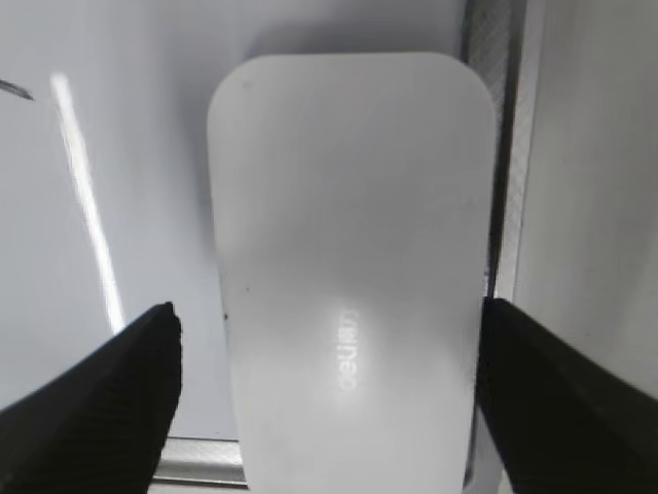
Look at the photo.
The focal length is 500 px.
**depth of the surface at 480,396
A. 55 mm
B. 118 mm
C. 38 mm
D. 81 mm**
B.

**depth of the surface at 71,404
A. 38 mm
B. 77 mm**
B.

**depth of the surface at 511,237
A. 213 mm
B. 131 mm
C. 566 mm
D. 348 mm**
B.

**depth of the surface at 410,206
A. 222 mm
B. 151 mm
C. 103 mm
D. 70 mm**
C.

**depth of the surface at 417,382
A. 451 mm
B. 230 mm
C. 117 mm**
C.

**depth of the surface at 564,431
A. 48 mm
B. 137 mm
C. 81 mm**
C.

